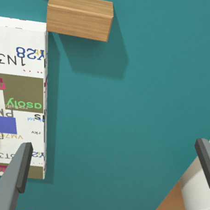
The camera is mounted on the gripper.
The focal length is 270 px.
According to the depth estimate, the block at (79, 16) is 21 cm from the camera.
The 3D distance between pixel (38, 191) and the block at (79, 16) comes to 34 cm.
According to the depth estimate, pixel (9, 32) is 23 cm from the camera.
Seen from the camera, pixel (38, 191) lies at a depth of 45 cm.
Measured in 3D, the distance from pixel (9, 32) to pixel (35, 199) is 34 cm.
